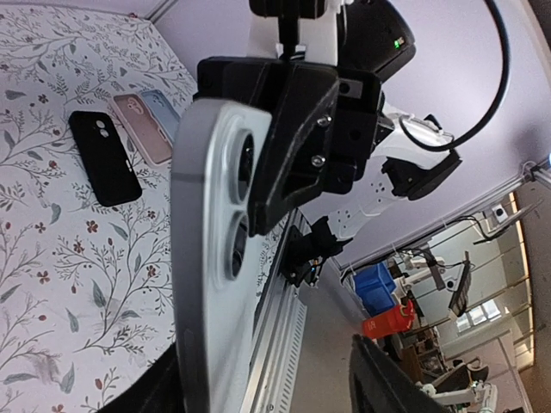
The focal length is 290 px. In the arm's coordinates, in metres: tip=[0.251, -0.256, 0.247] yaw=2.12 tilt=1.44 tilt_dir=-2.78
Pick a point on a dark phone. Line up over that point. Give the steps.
Dark phone: pixel (114, 181)
Spot straight below the gripper: (60, 383)
Gap right in the image: about -0.047 m, after correcting for the viewing angle (in raw pixels, the point is right of the landing spot)
Gap up in the image: about 0.258 m
Image right, in the arm's axes = (cos(yaw), sin(yaw)) = (cos(2.12), sin(2.12)) = (-0.522, 0.853)
Image up, in the arm's axes = (-sin(yaw), cos(yaw)) = (-0.853, -0.522)
Move = gap right * image right + gap up * image up = -0.047 * (-0.522, 0.853) + 0.258 * (-0.853, -0.522) = (-0.196, -0.175) m
Goal = tip + move = (0.251, -0.256) + (-0.196, -0.175) = (0.055, -0.431) m
Length of the move = sqrt((-0.196)^2 + (-0.175)^2) = 0.263 m
Lined up to begin with (within 0.02 m)? 0.263 >= 0.02, so no
